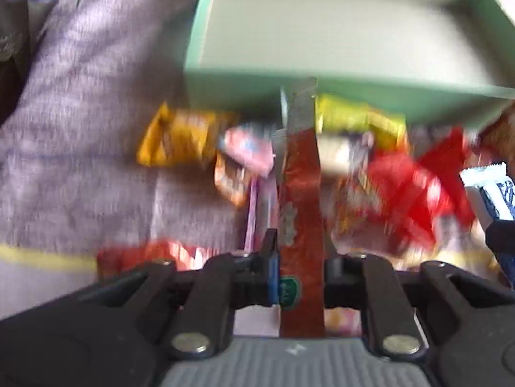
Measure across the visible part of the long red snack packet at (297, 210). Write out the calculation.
Physical span ≈ 1.5 cm
Edge pixels: (278, 210), (319, 210)
Span in pixels = 319 − 278 = 41 px
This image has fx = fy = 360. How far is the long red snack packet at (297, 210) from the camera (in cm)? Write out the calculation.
Distance = focal length × physical span ÷ span in pixels = 360 × 1.5 ÷ 41 = 13.2 cm
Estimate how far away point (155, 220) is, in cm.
23.8
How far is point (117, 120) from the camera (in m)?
0.283
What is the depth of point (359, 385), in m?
0.050
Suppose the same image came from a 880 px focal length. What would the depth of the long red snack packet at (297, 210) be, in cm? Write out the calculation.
Distance = focal length × physical span ÷ span in pixels = 880 × 1.5 ÷ 41 = 32.2 cm
